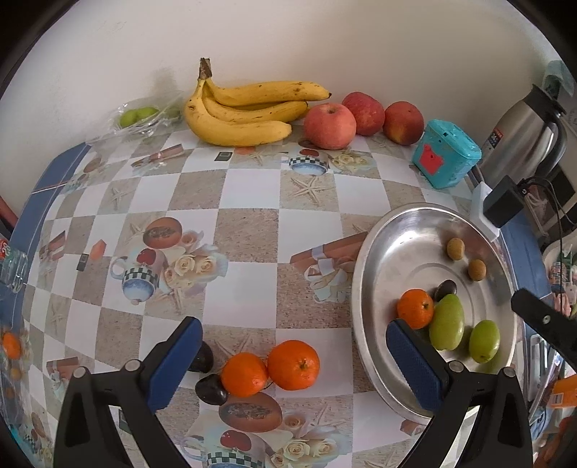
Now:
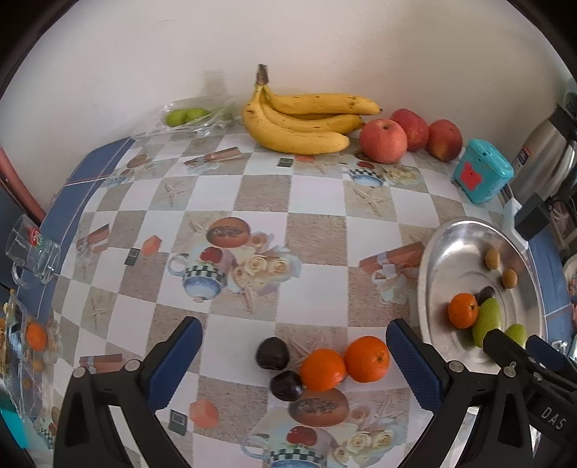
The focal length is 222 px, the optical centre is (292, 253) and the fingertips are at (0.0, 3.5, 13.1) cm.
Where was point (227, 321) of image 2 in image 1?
[159, 323]
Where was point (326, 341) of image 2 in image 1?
[253, 344]
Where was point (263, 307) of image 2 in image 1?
[191, 308]
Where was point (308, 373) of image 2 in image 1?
[227, 378]
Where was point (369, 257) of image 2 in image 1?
[302, 252]
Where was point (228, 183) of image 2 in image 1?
[166, 182]
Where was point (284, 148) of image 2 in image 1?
[224, 141]
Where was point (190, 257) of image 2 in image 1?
[128, 260]
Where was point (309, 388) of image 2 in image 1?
[231, 393]
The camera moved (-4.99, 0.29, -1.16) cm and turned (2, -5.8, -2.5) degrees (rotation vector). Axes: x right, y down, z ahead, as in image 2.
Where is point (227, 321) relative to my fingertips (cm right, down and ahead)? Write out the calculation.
Match in image 1: (159, 323)
Lens distortion: too large to triangulate
Depth by eye ~ 19.8 cm
Right of the camera ~ -6.2 cm
Down from the camera ~ 6.5 cm
Offset = (right, down, depth) - fingertips = (-6.2, 6.5, 19.8) - (0.0, 3.5, 13.1) = (-6.2, 3.0, 6.7) cm
Would closing now pinch that exact spot? no
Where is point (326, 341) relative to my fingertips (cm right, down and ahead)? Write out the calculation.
Match in image 1: (253, 344)
Lens distortion: too large to triangulate
Depth by eye ~ 18.8 cm
Right of the camera ~ 3.1 cm
Down from the camera ~ 8.0 cm
Offset = (right, down, depth) - fingertips = (3.1, 8.0, 18.8) - (0.0, 3.5, 13.1) = (3.1, 4.5, 5.7) cm
Would closing now pinch that exact spot? no
